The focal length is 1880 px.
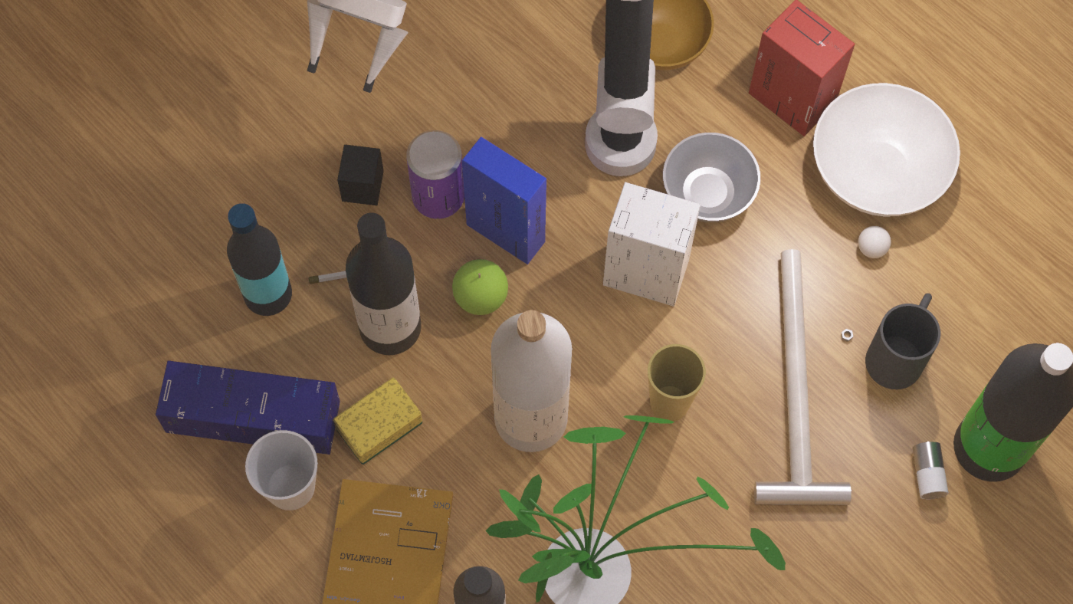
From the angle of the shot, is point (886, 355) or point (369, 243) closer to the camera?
point (369, 243)

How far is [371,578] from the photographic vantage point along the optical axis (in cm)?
217.2

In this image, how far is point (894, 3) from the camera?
97.30 inches

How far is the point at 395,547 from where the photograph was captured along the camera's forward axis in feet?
7.170

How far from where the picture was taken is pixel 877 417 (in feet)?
7.414

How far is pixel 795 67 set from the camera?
7.478 ft

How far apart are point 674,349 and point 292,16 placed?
70.1 centimetres

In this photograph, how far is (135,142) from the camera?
7.846ft

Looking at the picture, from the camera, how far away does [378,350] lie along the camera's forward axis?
2278 mm

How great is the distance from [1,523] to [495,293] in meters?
0.639

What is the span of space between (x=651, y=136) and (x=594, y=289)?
209 millimetres

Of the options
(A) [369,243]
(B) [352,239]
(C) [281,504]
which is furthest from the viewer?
(B) [352,239]

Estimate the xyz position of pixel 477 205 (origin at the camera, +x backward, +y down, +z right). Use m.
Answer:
(-2.267, -0.117, -0.071)

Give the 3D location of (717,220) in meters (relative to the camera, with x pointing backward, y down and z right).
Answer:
(-2.305, -0.100, 0.222)

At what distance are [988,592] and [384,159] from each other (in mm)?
905

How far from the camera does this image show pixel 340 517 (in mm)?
2199

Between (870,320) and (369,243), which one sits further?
(870,320)

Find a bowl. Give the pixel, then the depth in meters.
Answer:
(886,149), 2.388 meters
